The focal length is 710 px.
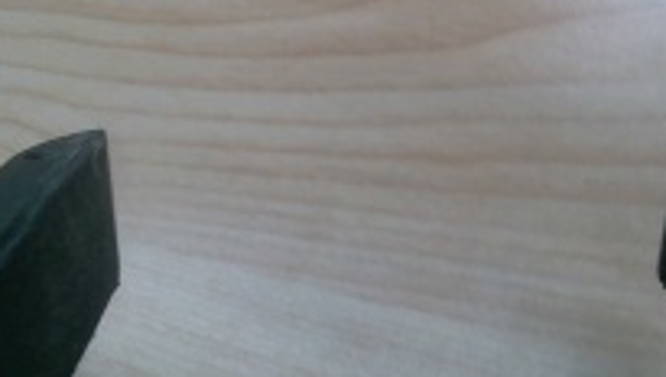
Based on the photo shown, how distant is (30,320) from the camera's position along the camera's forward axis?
0.073 meters

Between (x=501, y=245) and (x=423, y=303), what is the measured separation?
19 mm

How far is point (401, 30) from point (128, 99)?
0.219 feet

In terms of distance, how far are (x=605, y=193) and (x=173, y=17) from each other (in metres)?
0.113

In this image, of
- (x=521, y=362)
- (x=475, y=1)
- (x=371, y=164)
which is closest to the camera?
(x=521, y=362)

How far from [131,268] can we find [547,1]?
11.1 cm

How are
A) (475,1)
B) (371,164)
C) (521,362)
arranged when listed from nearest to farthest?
(521,362) < (371,164) < (475,1)

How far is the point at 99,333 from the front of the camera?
0.135 m

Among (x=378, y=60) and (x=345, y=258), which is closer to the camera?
(x=345, y=258)

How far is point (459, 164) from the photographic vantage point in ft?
0.471

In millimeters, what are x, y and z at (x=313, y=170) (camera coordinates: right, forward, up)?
(-4, 148, 4)

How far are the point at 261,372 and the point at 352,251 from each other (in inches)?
1.09

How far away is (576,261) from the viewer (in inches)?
5.07

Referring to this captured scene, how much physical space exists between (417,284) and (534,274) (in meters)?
0.021

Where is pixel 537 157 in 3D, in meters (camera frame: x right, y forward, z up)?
(0.041, 0.142, 0.006)

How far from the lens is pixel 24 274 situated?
0.234 ft

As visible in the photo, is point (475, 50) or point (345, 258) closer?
point (345, 258)

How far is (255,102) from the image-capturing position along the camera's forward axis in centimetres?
16.0

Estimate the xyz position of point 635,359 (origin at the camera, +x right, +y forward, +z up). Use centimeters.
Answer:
(5.0, 11.8, -2.8)

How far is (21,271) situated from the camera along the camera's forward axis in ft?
0.232

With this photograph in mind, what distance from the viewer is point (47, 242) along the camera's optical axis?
0.077 metres

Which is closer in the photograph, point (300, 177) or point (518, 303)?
point (518, 303)

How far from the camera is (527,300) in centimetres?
12.6
